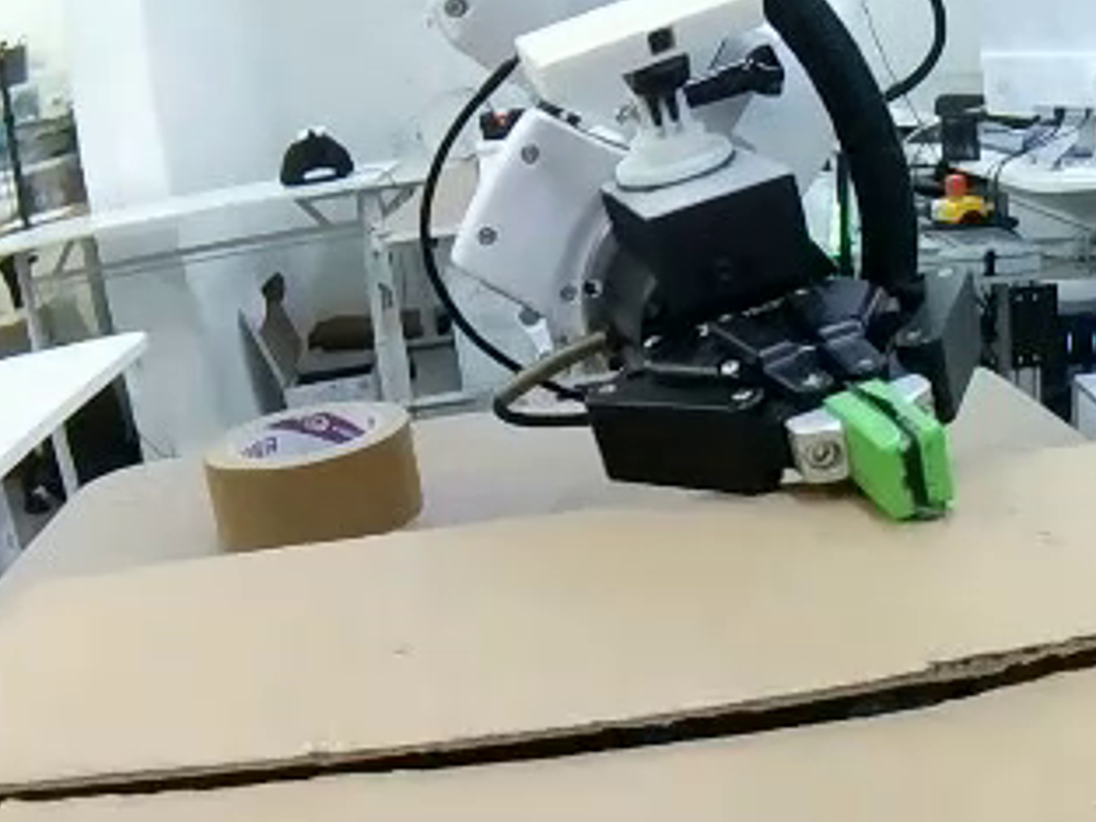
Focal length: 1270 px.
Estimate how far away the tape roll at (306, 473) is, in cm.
64.7
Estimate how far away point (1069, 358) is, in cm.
236.3
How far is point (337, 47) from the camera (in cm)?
468.4
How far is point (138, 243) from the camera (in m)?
3.494
